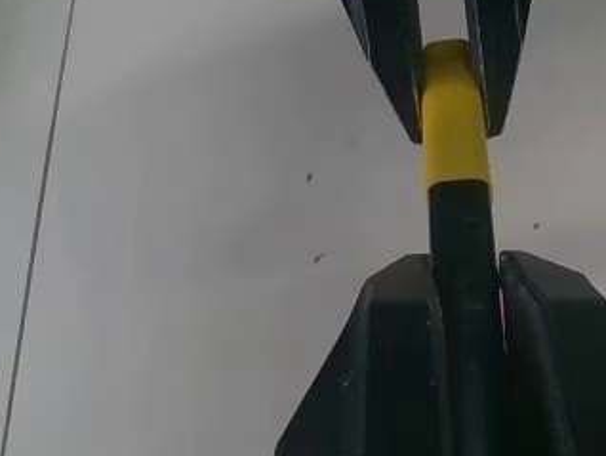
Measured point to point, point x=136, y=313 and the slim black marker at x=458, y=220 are 0.156 m apart.
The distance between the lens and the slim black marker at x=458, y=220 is 0.101 m.
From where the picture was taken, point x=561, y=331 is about 0.070 m away.
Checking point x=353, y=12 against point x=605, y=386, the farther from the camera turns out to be point x=353, y=12.
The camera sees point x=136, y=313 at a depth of 0.237 m.
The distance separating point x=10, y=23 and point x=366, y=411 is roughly 0.314 m.
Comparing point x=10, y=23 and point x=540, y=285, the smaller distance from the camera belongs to point x=540, y=285.
